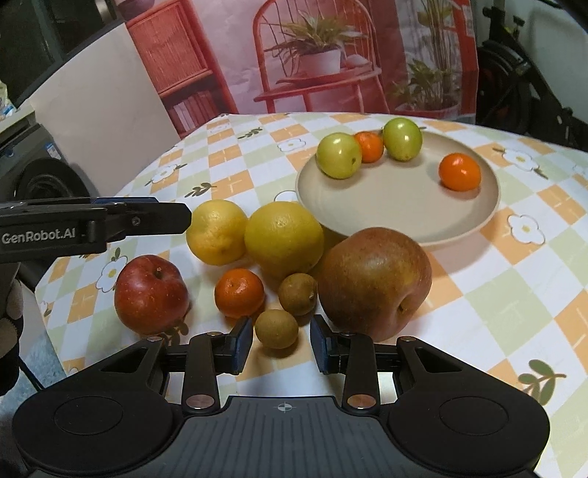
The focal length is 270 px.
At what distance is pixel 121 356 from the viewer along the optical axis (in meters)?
0.07

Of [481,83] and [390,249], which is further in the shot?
[481,83]

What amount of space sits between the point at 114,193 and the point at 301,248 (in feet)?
4.47

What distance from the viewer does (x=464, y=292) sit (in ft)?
0.53

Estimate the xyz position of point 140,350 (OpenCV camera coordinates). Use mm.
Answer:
(-48, 31, 80)

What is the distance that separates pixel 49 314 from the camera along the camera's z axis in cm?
28.4

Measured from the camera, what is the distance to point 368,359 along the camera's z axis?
79 millimetres

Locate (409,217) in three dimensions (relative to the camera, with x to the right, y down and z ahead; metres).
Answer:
(0.111, -0.035, 0.220)

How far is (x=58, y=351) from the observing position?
23.3 cm

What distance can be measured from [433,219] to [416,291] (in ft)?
0.37

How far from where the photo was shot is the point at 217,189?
13.65 inches

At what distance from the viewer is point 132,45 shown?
29.23 inches

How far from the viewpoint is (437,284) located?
0.17 m

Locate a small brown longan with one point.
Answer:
[276, 329]

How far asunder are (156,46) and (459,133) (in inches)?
32.43

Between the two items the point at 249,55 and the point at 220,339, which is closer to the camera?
the point at 220,339

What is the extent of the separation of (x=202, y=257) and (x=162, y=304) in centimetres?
5.4

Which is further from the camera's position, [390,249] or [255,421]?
[390,249]
